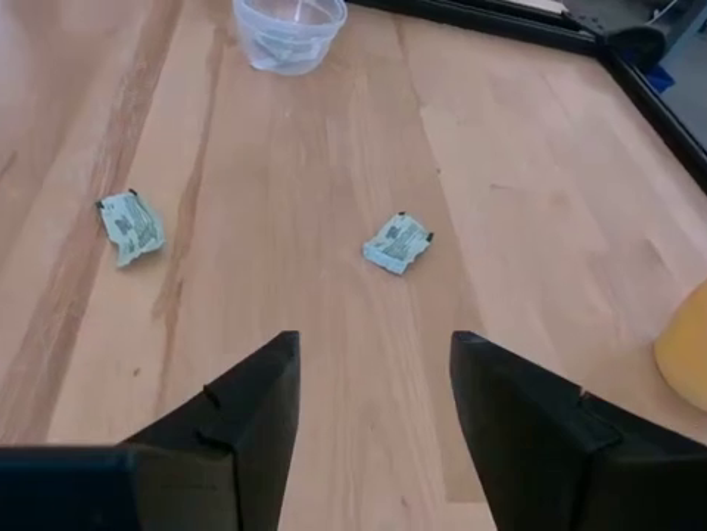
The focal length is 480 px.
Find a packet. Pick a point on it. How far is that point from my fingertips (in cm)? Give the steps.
Where the fingertips would meet: pixel (374, 349), depth ≈ 10.9 cm
Packet: pixel (398, 242), depth ≈ 32.3 cm
Forward = object depth - fingertip depth = 32.3 - 10.9 = 21.4 cm
Right of the fingertips ≈ 3.7 cm
Down from the fingertips ≈ -3.6 cm
Straight-line distance = √(forward² + right² + down²) = √(21.4² + 3.7² + (-3.6)²) = 22.0 cm
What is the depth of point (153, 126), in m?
0.352
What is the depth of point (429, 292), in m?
0.311
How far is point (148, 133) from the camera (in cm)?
34.6
